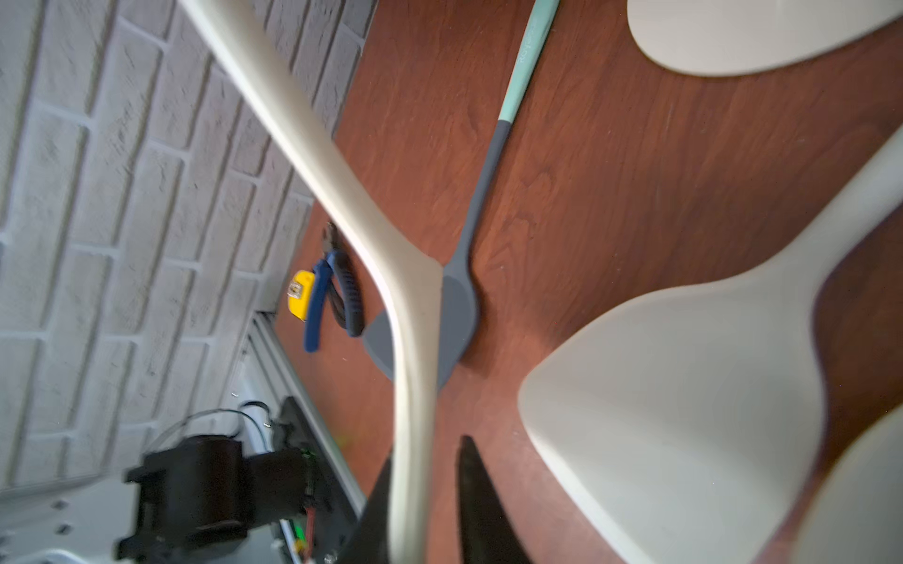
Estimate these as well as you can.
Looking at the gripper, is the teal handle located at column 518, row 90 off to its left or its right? right
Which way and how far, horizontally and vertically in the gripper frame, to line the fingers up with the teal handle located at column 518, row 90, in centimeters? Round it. 6 centimeters to the right / 10 centimeters up
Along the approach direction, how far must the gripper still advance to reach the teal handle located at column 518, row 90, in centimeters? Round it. 21 centimeters
